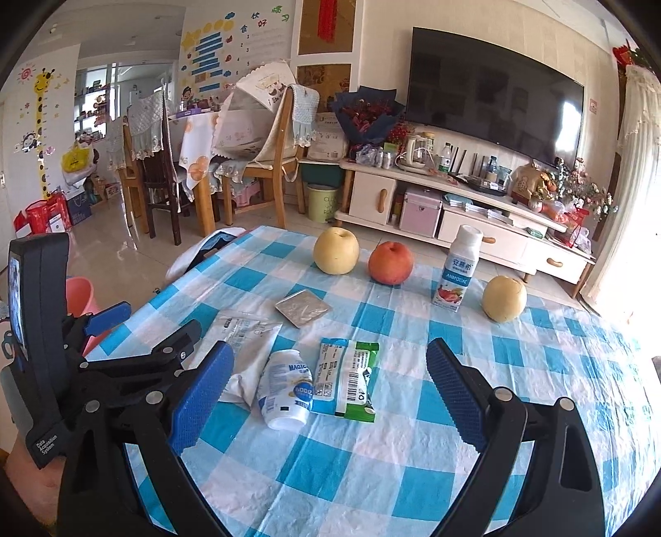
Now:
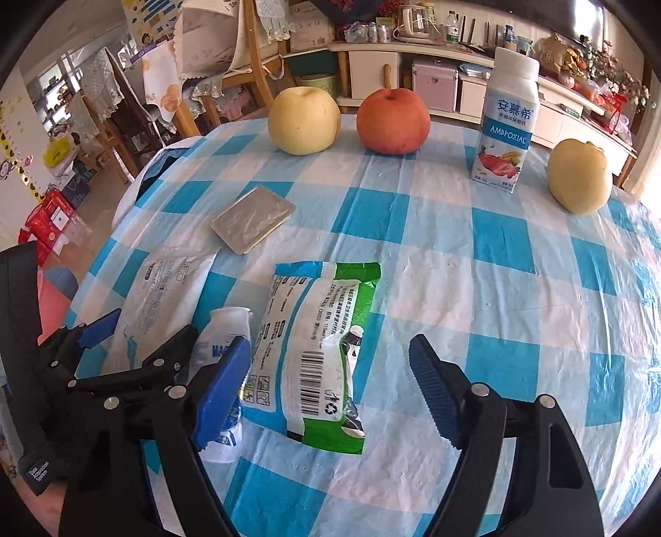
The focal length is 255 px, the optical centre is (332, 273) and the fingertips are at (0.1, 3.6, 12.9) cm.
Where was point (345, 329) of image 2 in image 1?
[365, 367]
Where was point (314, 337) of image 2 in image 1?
[353, 367]
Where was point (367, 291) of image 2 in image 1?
[373, 354]
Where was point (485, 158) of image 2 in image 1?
[441, 291]
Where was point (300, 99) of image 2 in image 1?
[341, 239]
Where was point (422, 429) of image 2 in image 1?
[400, 420]
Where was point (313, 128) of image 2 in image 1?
[345, 260]
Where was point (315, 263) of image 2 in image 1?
[344, 340]
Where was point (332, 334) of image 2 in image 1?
[361, 367]
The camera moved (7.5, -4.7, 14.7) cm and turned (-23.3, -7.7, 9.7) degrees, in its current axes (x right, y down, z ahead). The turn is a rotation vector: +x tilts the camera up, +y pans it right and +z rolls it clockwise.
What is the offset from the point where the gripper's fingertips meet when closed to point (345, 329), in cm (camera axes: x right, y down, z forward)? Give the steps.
Match in image 1: (365, 367)
Lens distortion: too large to triangulate
Depth ≈ 13.0 cm
Right of the camera = (x - centre x) * depth / focal length = (345 - 332) * 13.0 / 255 = 0.7 cm
Down from the camera = (y - centre y) * depth / focal length = (329 - 273) * 13.0 / 255 = 2.9 cm
Offset = (right, down, depth) - fingertips = (0.7, 2.9, 13.0) - (0.1, 3.6, 12.9) = (0.6, -0.7, 0.1) cm
Between the fingers? yes
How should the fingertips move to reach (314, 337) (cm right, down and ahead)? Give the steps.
Match in image 1: (353, 367)
Lens distortion: too large to triangulate
Depth ≈ 12.1 cm
Right of the camera = (x - centre x) * depth / focal length = (314 - 332) * 12.1 / 255 = -0.9 cm
Down from the camera = (y - centre y) * depth / focal length = (337 - 273) * 12.1 / 255 = 3.0 cm
Offset = (right, down, depth) - fingertips = (-0.9, 3.0, 12.1) - (0.1, 3.6, 12.9) = (-1.0, -0.6, -0.8) cm
Between the fingers? yes
